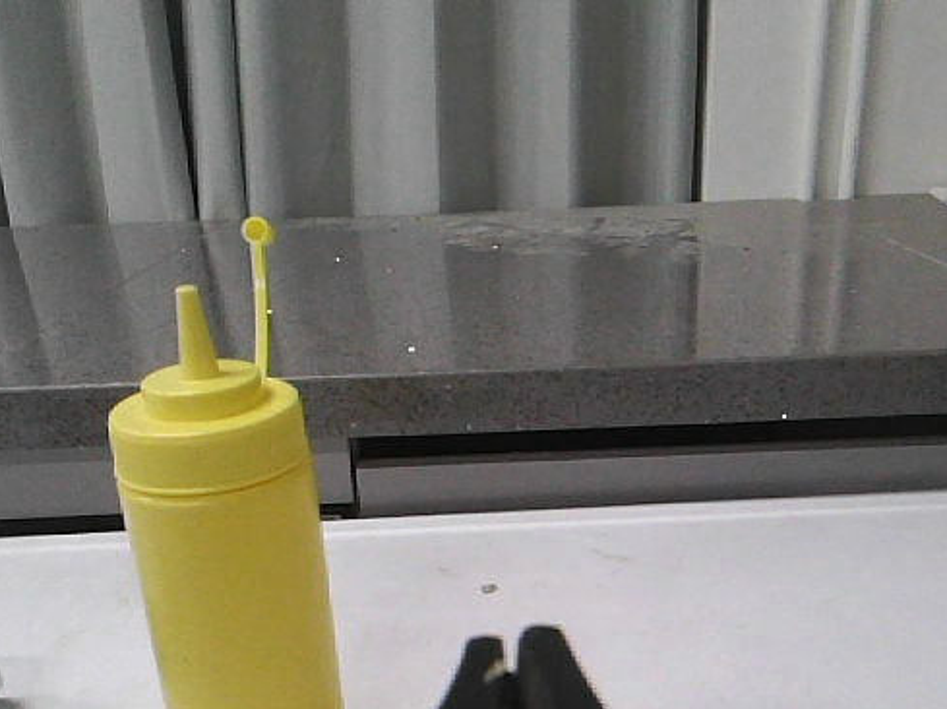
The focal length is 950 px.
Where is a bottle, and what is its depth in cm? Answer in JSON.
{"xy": [212, 446], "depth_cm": 29.7}
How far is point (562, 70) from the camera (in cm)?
108.8
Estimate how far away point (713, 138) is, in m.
1.119
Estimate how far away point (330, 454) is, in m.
0.600
